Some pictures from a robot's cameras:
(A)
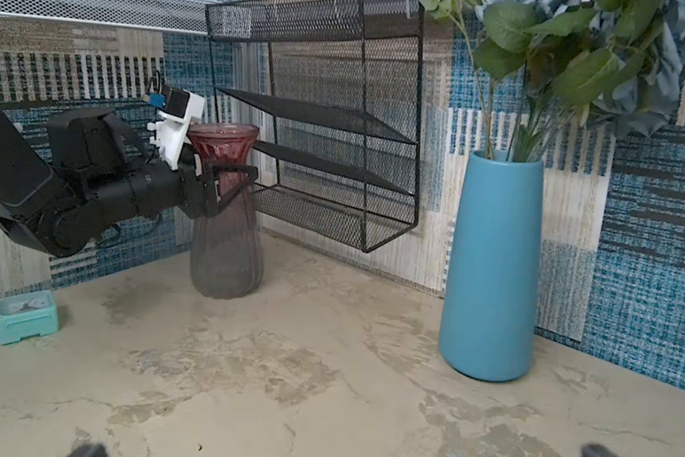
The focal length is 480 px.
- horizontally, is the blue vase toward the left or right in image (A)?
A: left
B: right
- B
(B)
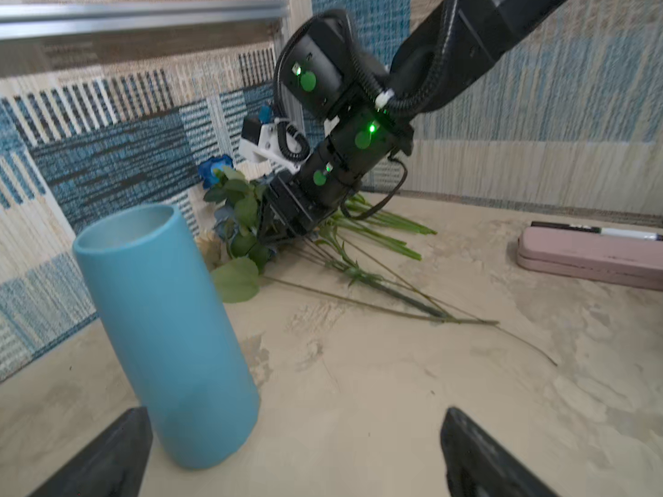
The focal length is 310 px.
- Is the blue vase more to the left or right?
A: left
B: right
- A
